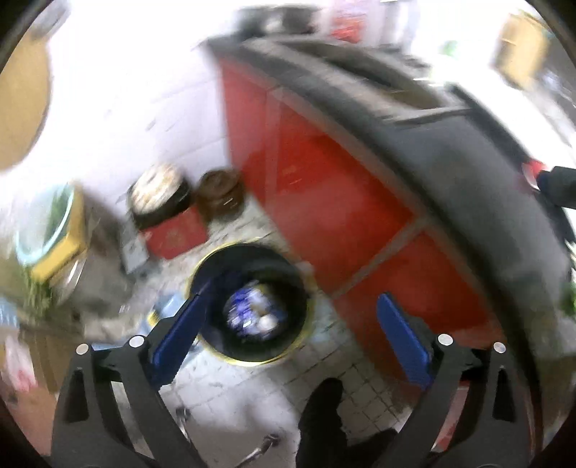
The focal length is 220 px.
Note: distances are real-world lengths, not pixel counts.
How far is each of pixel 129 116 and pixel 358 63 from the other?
2.539ft

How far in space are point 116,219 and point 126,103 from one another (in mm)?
554

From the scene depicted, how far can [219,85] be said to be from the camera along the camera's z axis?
2.152 ft

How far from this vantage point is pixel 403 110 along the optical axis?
0.269 m

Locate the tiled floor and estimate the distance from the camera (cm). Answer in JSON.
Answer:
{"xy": [364, 392], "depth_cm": 69.4}

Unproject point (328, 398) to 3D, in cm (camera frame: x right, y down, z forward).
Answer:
(13.8, 57.6, 60.6)

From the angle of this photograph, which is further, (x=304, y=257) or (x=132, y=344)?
(x=304, y=257)

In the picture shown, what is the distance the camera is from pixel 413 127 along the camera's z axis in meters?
0.257

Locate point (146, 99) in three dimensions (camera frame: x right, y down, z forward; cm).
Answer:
(-48.8, -45.8, 53.8)

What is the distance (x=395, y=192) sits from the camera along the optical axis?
0.285 m

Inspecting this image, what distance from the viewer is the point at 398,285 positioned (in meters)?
0.389

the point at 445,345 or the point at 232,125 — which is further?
the point at 232,125

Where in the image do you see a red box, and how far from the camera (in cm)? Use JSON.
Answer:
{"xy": [176, 234], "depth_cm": 80.0}

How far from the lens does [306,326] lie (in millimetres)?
376

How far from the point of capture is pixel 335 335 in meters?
0.812

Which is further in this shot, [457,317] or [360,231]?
[360,231]

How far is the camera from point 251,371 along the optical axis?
0.728 m

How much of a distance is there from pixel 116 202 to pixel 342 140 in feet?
3.136

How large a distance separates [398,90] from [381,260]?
422 millimetres

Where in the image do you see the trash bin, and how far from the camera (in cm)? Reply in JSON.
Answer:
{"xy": [219, 351], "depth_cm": 33.8}
